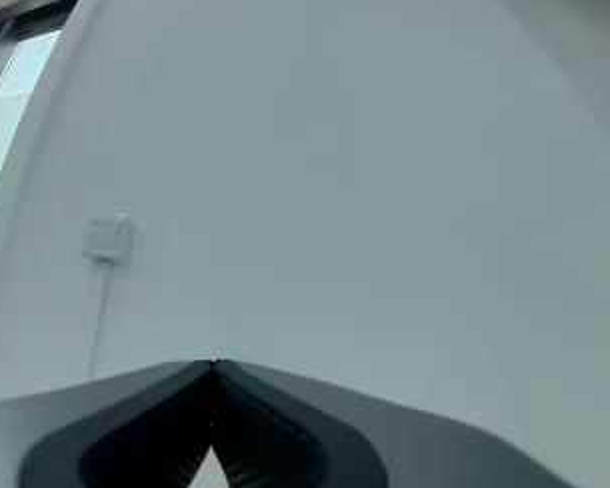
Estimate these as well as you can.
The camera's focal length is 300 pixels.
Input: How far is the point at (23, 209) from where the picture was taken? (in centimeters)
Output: Around 49.1 cm.
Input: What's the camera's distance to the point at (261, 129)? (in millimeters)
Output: That's 563 mm.
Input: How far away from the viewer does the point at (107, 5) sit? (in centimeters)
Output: Close to 63.6 cm.
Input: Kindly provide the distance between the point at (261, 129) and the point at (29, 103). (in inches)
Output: Straight line: 25.5 in.
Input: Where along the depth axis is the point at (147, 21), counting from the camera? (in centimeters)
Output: 61.9 cm.
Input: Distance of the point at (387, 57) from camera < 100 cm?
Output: Yes.
